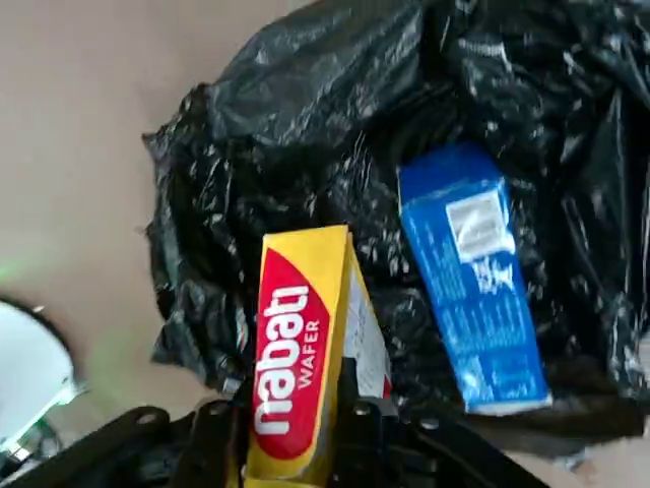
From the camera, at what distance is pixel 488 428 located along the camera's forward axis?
30.1cm

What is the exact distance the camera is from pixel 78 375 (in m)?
0.49

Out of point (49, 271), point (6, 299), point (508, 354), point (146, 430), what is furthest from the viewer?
point (6, 299)

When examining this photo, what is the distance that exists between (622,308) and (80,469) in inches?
10.53

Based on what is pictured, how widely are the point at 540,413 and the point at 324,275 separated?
25.6cm

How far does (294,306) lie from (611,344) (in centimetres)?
22.4

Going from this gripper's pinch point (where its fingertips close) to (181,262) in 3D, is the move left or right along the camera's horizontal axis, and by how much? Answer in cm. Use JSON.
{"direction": "left", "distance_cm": 9.3}

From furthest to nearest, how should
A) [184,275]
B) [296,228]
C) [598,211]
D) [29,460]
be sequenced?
[29,460]
[296,228]
[184,275]
[598,211]

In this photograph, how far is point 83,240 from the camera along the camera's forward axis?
1.185 ft

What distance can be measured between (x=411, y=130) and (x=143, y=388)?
43.2 centimetres

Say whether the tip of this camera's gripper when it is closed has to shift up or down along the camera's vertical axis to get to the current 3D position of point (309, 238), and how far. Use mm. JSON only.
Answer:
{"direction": "up", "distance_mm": 54}

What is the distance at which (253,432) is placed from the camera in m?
0.11

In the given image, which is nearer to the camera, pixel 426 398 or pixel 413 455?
pixel 413 455

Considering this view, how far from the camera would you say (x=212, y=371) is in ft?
1.04

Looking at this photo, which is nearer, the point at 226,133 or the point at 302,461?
the point at 302,461

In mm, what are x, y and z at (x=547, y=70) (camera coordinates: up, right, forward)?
(84, 103, 182)

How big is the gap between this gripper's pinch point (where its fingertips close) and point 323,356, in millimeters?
47

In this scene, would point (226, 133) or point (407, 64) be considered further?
point (226, 133)

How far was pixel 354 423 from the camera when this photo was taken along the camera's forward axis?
4.03 inches

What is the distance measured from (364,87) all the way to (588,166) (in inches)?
4.96

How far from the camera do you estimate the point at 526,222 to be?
25.0 centimetres

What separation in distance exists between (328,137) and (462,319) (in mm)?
133

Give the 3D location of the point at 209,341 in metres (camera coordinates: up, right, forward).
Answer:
(-0.071, -0.091, 0.307)

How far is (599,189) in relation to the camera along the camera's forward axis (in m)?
0.21

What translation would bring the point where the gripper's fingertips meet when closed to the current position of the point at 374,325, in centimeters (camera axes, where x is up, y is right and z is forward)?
(1.1, 3.3, 4.8)

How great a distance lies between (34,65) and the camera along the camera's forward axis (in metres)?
0.28

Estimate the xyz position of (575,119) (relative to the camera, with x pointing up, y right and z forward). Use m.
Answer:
(0.065, 0.124, 0.195)
